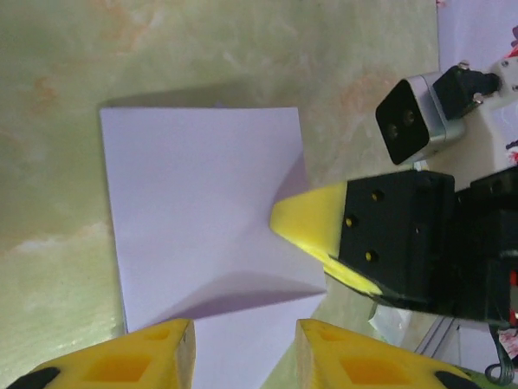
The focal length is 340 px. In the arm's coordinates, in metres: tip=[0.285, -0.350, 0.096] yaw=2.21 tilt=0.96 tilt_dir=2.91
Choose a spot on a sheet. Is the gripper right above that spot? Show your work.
Sheet: pixel (198, 191)
Going straight down, the gripper lands at: (111, 279)
Gap right in the picture ≈ 0.033 m
Gap up in the picture ≈ 0.040 m
Picture right, in the arm's axes = (cos(yaw), sin(yaw)) = (cos(2.21), sin(2.21)) = (-0.597, 0.803)
Picture up, in the arm's axes = (-sin(yaw), cos(yaw)) = (-0.803, -0.597)
Move = gap right × picture right + gap up × picture up = 0.033 × (-0.597, 0.803) + 0.040 × (-0.803, -0.597) = (-0.052, 0.003) m
Target = tip + move = (0.285, -0.350) + (-0.052, 0.003) = (0.233, -0.347) m
Distance to move = √((-0.052)² + 0.003²) = 0.052 m
Lined up (within 0.02 m)? 0.052 ≥ 0.02, so no
